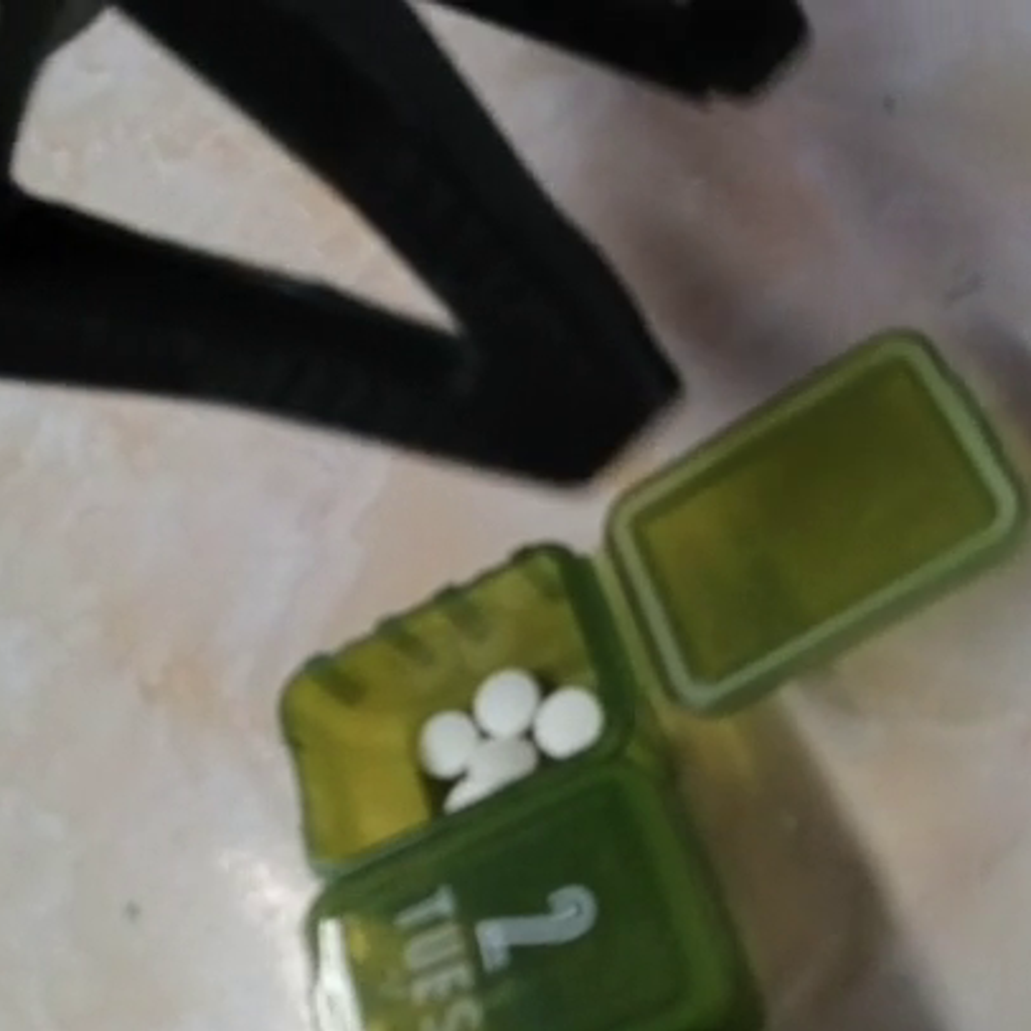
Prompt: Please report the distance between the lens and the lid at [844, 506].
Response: About 0.126 meters from the camera.

